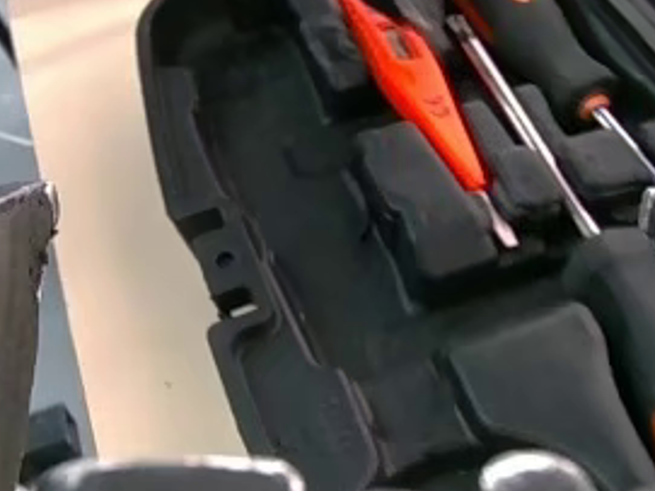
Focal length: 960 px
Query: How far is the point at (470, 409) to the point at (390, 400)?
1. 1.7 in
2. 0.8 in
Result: 2. 0.8 in
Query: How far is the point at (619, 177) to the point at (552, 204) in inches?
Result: 0.7 in
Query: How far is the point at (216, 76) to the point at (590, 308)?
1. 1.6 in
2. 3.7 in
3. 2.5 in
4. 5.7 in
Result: 4. 5.7 in
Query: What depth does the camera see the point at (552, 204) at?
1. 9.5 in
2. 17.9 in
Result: 1. 9.5 in
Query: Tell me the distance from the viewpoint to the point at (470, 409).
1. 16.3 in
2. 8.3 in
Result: 2. 8.3 in
